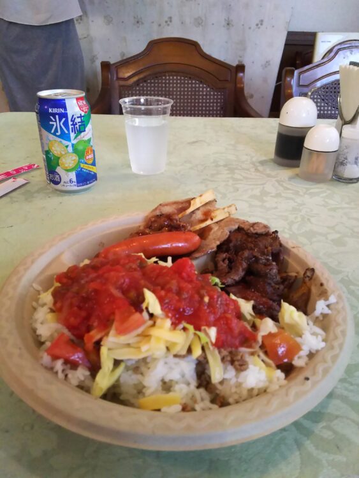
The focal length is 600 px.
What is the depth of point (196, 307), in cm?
47.3
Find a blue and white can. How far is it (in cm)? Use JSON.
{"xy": [65, 139], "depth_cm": 66.2}
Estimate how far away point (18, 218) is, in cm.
67.2
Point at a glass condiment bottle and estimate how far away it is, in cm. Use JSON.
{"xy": [294, 130], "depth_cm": 78.1}
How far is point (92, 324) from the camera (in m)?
0.46
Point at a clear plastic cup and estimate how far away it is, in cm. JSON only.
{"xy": [146, 132], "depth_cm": 75.2}
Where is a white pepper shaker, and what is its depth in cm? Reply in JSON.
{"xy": [319, 153], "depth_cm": 74.1}
